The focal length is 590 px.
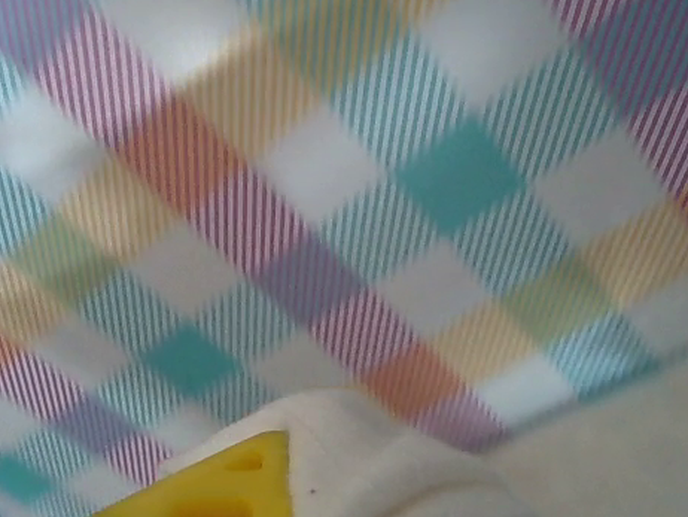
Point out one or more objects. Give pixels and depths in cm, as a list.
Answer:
- checked backdrop [265,109]: 48.2 cm

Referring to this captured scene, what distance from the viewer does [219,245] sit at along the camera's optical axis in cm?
55.5

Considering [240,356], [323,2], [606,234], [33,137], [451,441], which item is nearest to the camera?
[323,2]

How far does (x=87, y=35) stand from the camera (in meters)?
0.443

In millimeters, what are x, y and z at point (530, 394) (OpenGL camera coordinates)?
(203, -148, -665)

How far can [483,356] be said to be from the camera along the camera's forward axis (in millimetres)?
635

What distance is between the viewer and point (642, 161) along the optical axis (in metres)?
0.517

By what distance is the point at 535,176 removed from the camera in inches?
20.55

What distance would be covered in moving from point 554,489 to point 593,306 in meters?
0.186

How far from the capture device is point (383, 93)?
1.566ft

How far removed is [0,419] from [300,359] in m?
0.390

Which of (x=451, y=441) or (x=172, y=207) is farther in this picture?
(x=451, y=441)

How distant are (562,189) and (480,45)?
0.500ft

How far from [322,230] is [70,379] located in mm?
355

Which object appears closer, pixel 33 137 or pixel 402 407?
pixel 33 137

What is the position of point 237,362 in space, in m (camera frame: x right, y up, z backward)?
(-0.118, -0.115, -0.638)

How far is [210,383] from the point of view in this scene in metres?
0.656

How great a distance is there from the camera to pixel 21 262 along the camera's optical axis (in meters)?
0.562
